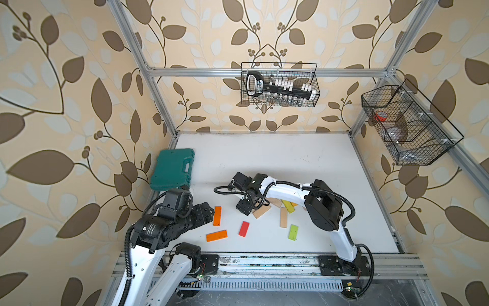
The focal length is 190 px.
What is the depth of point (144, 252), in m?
0.416
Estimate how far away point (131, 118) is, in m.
0.849
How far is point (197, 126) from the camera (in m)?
1.242
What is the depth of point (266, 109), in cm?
112.6
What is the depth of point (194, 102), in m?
1.089
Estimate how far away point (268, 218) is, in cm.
88.2
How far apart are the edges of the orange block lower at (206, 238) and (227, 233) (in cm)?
9.2
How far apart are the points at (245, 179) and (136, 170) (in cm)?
54.6
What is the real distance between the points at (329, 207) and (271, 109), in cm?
72.3
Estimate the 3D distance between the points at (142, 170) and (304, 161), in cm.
86.6
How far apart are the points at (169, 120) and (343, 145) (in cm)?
110.3
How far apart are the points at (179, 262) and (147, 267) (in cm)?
23.7
